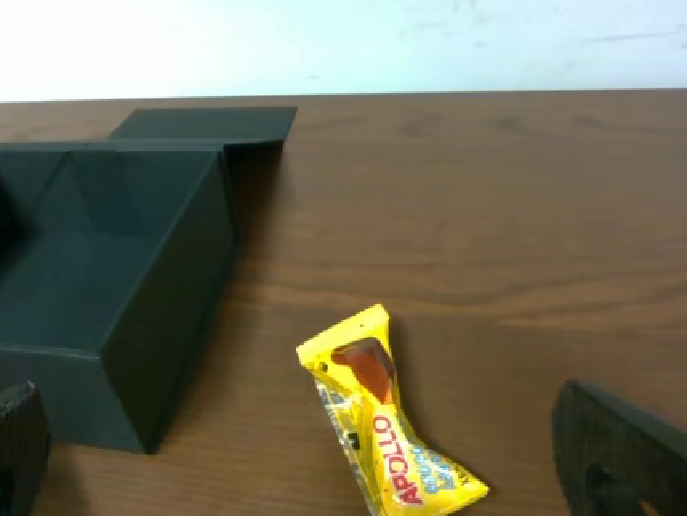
Relative to the TCP, is the yellow Apollo packet seen at (385, 427) off to the right?
1. Yes
2. No
1. Yes
In the image, to point at the yellow Apollo packet seen at (385, 427), up or down for the end effector?
1. down
2. up
1. down
What advance is still needed to bring the fingertips level with the yellow Apollo packet seen at (385, 427)?
1. 8.7 inches
2. 4.0 inches
2. 4.0 inches
